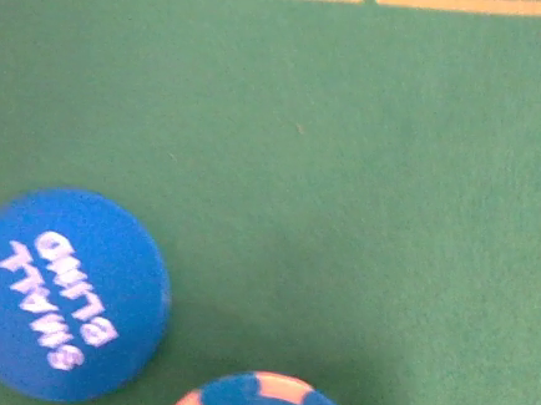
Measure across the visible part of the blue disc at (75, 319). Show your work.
Actual size ≈ 4.9 cm
Edge pixels: (16, 200), (111, 390)
Size in the image = √((111 − 16)² + (390 − 200)²) = 212 px
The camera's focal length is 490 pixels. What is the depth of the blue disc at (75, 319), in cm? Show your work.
Distance = focal length × actual size / size in the image = 490 × 4.9 / 212 = 11.3 cm
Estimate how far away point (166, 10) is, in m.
0.115
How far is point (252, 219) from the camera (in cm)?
11.5
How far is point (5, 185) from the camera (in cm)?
11.6
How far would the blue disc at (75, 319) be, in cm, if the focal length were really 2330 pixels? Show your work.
Distance = focal length × actual size / size in the image = 2330 × 4.9 / 212 = 53.9 cm
